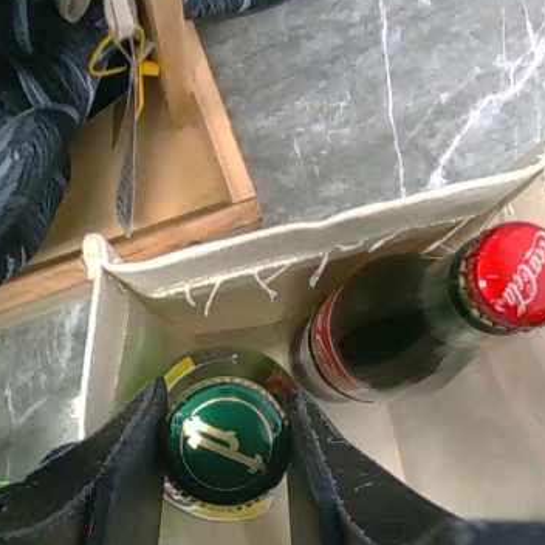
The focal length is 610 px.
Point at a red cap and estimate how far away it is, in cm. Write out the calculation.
Location: (516, 271)
Edges: (495, 226), (541, 324)
Span in pixels = sqrt((541 - 495)^2 + (324 - 226)^2) = 108 px
Real span: about 2.7 cm
Distance from the camera = focal length * real span / span in pixels = 610 * 2.7 / 108 = 15.2 cm
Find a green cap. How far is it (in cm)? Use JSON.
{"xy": [228, 442], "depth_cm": 10.6}
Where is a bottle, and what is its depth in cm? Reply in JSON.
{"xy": [406, 322], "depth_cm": 20.3}
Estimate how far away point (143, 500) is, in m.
0.080
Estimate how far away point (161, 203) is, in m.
0.427
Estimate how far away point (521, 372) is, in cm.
24.4
